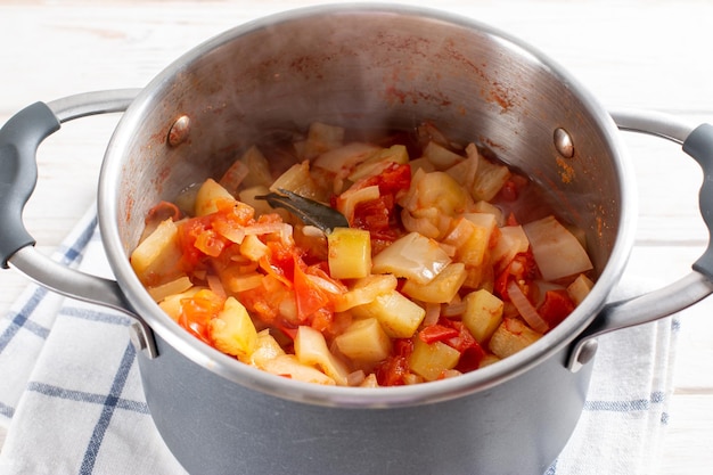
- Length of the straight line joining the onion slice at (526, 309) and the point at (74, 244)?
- 238 millimetres.
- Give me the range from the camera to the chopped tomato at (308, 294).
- 605 millimetres.
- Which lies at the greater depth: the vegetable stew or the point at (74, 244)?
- The point at (74, 244).
